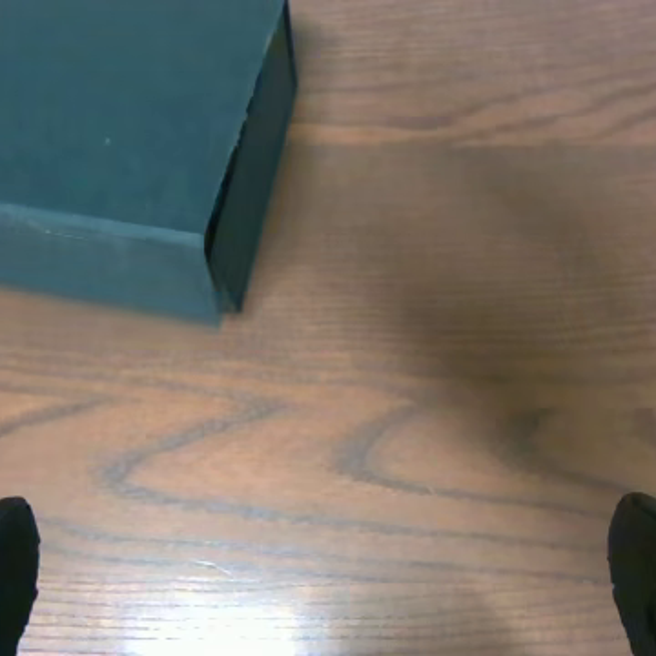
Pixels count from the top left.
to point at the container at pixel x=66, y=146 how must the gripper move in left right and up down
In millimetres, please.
131 to the left; 29 up

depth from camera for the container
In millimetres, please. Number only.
306

